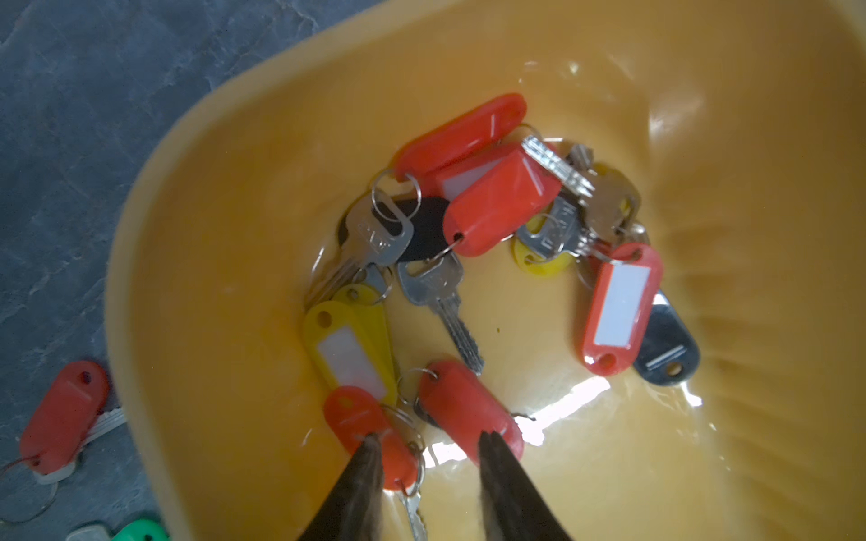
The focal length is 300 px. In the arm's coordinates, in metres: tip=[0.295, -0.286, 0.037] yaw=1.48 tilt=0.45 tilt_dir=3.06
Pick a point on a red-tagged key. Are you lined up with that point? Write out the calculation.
Red-tagged key: pixel (458, 401)
Spot straight below the gripper: (431, 411)
Error right in the picture ≈ 0.011 m
Error up in the picture ≈ 0.004 m
Picture right, in the arm's axes = (cos(yaw), sin(yaw)) = (cos(1.48), sin(1.48)) = (0.091, 0.996)
Picture up, in the arm's axes = (-sin(yaw), cos(yaw)) = (-0.996, 0.091)
Move = error right × picture right + error up × picture up = 0.011 × (0.091, 0.996) + 0.004 × (-0.996, 0.091) = (-0.003, 0.011) m
Goal = tip + move = (0.295, -0.286) + (-0.003, 0.011) = (0.292, -0.275) m
Distance to move = √((-0.003)² + 0.011²) = 0.011 m
Lined up (within 0.02 m)? 0.011 < 0.02, so yes
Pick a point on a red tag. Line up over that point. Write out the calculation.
Red tag: pixel (356, 418)
Spot straight below the gripper: (431, 411)
Error right in the picture ≈ -0.028 m
Error up in the picture ≈ -0.001 m
Picture right, in the arm's axes = (cos(yaw), sin(yaw)) = (cos(1.48), sin(1.48)) = (0.091, 0.996)
Picture up, in the arm's axes = (-sin(yaw), cos(yaw)) = (-0.996, 0.091)
Move = error right × picture right + error up × picture up = -0.028 × (0.091, 0.996) + (-0.001) × (-0.996, 0.091) = (-0.002, -0.028) m
Goal = tip + move = (0.295, -0.286) + (-0.002, -0.028) = (0.293, -0.314) m
Distance to move = √((-0.002)² + (-0.028)²) = 0.028 m
Lined up before moving (within 0.02 m)? 0.028 ≥ 0.02, so no
